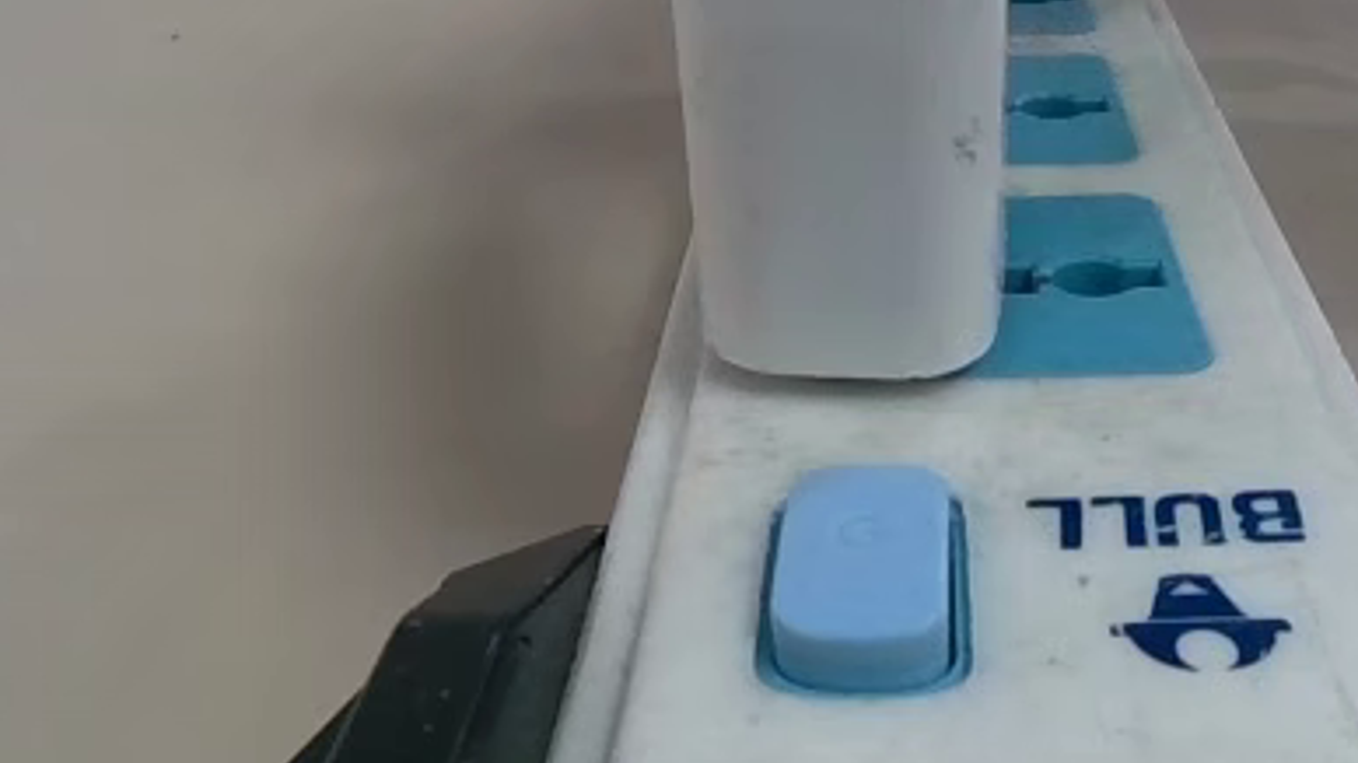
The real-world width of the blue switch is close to 12 mm.
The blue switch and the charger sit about 35 mm from each other.
